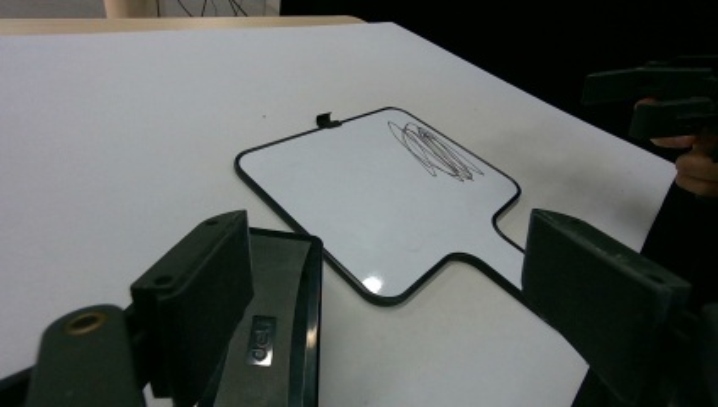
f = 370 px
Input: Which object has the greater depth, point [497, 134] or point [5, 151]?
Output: Point [497, 134]
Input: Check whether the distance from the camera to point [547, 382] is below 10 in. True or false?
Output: True
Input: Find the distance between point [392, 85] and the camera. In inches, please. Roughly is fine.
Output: 18 in
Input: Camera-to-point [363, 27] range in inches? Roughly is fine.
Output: 25 in
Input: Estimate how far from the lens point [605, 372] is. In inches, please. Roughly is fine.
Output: 3 in
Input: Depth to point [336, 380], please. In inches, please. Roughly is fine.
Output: 7 in
